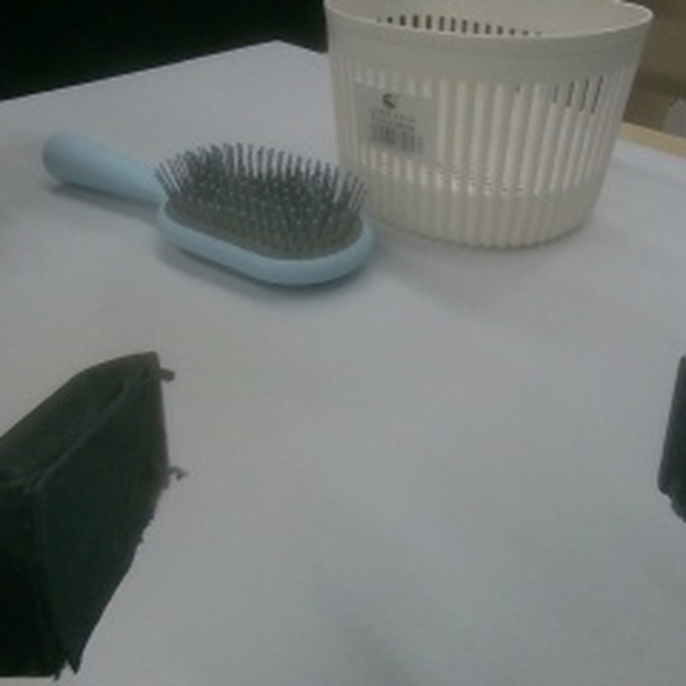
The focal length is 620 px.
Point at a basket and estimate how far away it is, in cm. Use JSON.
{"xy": [487, 118], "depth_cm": 28.1}
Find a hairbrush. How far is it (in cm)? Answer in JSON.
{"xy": [241, 215], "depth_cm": 28.8}
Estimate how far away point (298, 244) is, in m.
0.28
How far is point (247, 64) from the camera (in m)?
0.57
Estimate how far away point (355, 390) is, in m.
0.24
